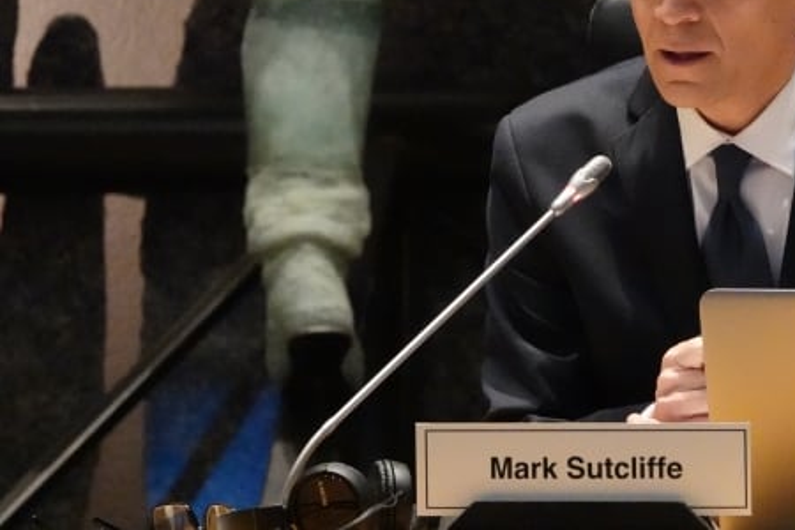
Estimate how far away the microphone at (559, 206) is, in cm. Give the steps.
Opposite edges: (605, 157), (283, 487)
Physical size across the view ≈ 36.7 cm
Size in the image = √((605 - 283)² + (487 - 157)²) = 461 px
Focal length ≈ 13170 px
Distance = focal length × physical size / size in the image = 13170 × 36.7 / 461 = 1048.5 cm
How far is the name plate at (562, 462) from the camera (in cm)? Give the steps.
Opposite edges: (414, 469), (750, 469)
Physical size across the view ≈ 26.0 cm
Size in the image = 750 - 414 = 336 px
Distance = focal length × physical size / size in the image = 13170 × 26.0 / 336 = 1019.1 cm
